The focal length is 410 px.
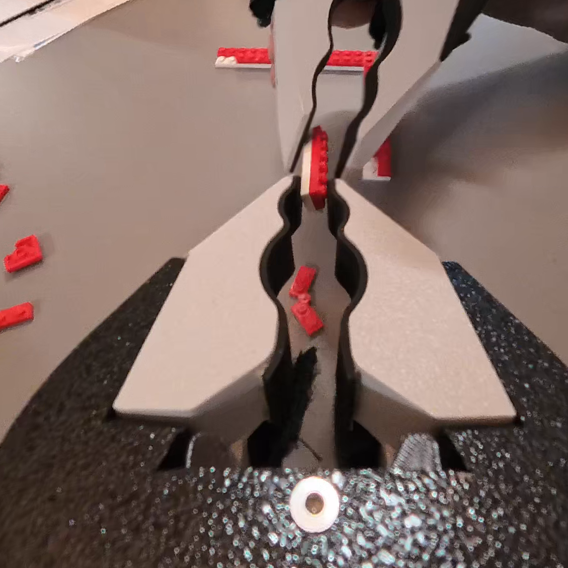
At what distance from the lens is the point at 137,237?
0.718ft

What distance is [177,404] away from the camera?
0.229 feet

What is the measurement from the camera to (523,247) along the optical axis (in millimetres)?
200

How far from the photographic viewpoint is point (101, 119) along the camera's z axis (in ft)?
0.883

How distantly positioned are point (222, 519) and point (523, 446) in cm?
4.4

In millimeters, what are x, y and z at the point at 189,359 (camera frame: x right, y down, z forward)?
(-16, 12, 76)

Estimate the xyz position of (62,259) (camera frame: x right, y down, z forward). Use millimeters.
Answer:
(-112, -16, 215)

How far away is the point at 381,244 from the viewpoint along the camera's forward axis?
0.099m

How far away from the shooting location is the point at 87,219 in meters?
0.228

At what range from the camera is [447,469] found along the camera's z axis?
65mm

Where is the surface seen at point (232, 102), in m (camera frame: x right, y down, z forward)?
(-0.036, -0.131, 0.272)

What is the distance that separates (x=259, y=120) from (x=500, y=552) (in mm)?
257

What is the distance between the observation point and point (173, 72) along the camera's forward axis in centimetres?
29.3

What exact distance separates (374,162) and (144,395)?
201 mm

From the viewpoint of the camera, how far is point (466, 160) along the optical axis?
231mm
